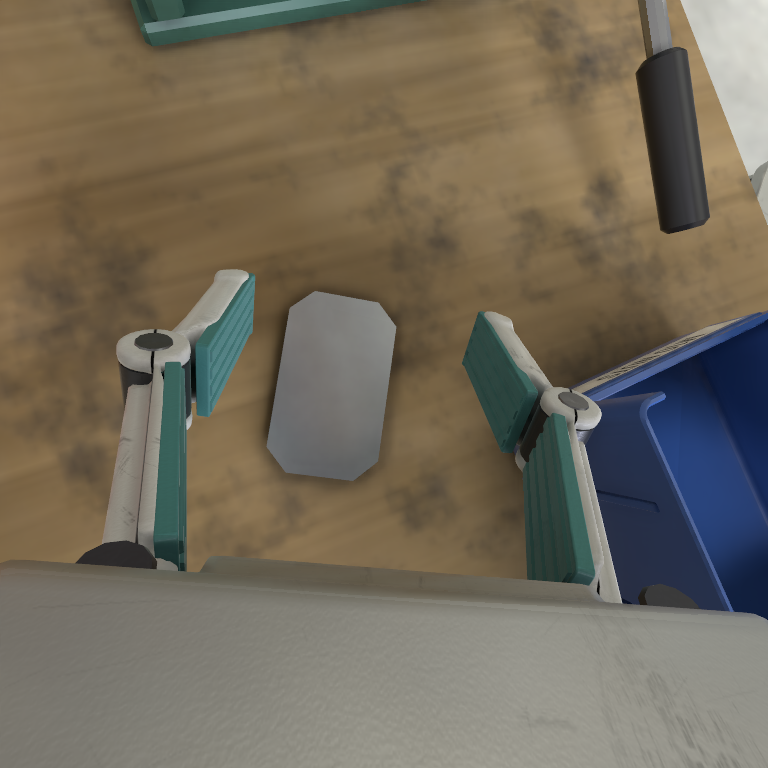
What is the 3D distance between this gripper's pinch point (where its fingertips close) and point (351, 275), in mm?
116

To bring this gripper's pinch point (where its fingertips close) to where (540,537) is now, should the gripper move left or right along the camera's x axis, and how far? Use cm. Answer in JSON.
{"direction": "right", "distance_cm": 4.2}

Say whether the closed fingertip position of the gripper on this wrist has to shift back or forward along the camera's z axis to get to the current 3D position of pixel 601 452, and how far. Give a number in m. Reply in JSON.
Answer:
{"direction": "forward", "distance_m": 0.019}

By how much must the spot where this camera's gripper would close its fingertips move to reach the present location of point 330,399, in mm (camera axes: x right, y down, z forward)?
(-23, 25, 83)

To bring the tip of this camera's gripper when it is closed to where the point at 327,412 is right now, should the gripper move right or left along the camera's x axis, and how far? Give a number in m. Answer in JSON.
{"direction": "left", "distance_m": 0.024}

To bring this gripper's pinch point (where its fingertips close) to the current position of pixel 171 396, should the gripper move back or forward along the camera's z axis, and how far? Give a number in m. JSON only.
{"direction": "back", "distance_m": 0.069}

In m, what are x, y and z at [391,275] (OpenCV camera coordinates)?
(0.004, -0.065, 0.280)

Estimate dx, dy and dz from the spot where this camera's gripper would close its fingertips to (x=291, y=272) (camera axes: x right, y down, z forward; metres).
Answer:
(-0.047, -0.048, 0.099)

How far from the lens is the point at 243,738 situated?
0.038 m

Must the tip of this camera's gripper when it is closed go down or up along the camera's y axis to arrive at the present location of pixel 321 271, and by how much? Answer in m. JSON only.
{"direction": "up", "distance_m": 0.049}

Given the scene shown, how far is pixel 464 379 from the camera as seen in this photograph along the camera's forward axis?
0.923ft

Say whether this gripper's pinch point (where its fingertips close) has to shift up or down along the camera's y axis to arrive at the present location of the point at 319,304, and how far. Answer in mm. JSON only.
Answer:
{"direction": "up", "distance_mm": 27}

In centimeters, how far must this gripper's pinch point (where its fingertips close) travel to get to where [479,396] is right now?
4.7

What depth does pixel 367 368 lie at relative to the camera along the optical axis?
0.260 meters

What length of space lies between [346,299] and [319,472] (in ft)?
0.316

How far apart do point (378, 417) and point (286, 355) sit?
60 millimetres

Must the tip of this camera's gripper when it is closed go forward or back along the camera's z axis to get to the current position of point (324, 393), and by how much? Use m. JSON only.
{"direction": "forward", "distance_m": 0.083}

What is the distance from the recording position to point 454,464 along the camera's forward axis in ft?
0.902

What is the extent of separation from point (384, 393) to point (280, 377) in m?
0.057

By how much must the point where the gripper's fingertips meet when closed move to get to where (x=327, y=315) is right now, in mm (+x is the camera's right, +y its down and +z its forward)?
(-25, -21, 88)
